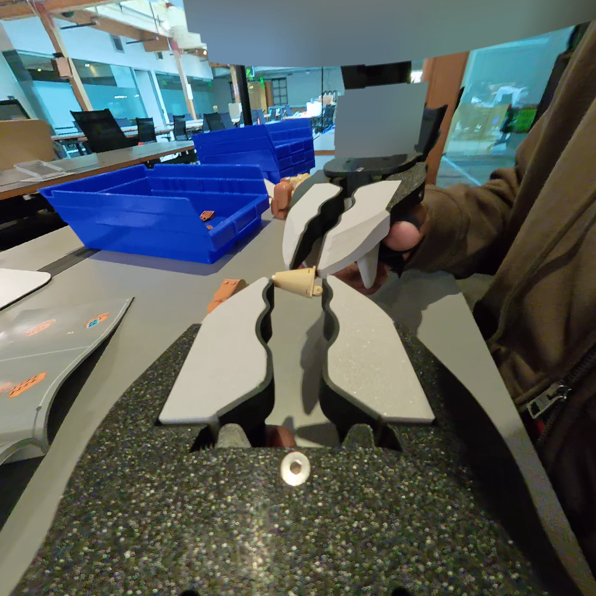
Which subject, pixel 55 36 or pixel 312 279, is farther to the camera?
pixel 55 36

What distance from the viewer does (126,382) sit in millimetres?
221

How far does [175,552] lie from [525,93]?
5.988m

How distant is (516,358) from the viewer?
0.205 metres

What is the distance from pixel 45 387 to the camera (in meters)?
0.193

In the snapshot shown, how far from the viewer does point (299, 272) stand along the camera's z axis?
0.127 metres

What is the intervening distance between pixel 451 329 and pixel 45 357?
39.0cm

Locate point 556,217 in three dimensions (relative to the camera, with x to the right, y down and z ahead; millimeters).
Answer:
(193, -61, 187)

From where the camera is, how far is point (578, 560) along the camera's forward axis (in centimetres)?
12.4

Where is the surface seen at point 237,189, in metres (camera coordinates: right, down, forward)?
(-0.121, -0.218, 0.501)

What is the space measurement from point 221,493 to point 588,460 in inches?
8.20

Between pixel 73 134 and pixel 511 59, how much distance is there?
7532mm

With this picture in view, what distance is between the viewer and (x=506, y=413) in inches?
7.22

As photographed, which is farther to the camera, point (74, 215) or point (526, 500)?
point (74, 215)

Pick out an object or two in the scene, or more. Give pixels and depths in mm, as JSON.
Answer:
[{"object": "brown jacket sleeve", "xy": [467, 225], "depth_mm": 273}, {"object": "grey table", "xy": [167, 290], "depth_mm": 334}]

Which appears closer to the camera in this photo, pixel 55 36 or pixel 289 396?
pixel 289 396

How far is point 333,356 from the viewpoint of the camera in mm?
80

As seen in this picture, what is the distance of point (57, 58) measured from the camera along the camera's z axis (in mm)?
4121
